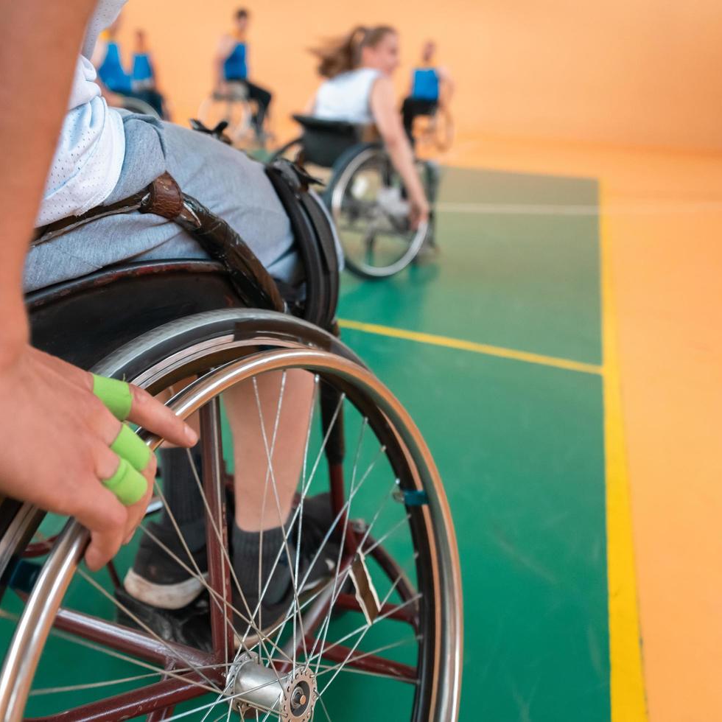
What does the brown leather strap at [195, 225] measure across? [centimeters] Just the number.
3
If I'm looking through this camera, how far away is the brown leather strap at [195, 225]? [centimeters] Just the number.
107
